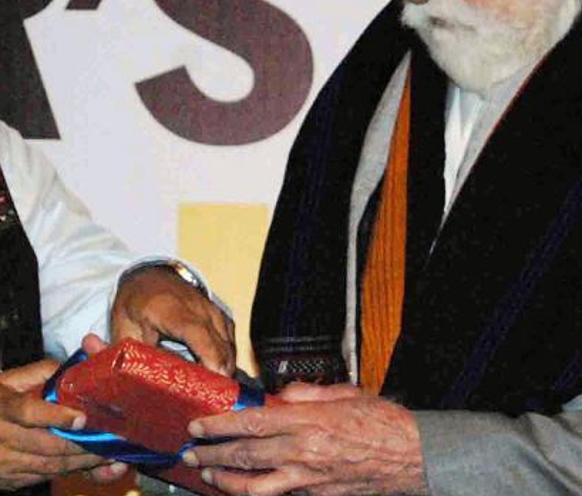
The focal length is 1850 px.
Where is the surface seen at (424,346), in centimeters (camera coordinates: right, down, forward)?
(19, 14, 259)

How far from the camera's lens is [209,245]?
3731 mm

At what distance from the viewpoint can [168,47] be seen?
3730 millimetres

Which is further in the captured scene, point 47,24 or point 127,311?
point 47,24

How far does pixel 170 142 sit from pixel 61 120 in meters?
0.22

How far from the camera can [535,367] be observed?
2518 millimetres

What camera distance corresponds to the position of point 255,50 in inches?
147

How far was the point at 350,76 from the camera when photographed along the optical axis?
300cm

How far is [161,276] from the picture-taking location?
2953mm

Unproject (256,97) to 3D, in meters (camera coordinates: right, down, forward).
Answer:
(-0.07, -0.31, 3.75)

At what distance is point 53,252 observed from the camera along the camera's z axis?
3.15 metres

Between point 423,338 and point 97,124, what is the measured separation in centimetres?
133

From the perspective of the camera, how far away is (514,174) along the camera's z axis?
2.63m

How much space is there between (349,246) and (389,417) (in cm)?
43

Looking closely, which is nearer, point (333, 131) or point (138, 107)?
point (333, 131)

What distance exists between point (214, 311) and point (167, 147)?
2.94ft

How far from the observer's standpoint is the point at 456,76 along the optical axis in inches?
110

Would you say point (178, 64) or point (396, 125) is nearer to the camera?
point (396, 125)

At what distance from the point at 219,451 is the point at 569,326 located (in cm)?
50

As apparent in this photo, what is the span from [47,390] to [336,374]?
47 centimetres

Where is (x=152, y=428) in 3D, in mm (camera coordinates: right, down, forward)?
(-187, 245, 2505)
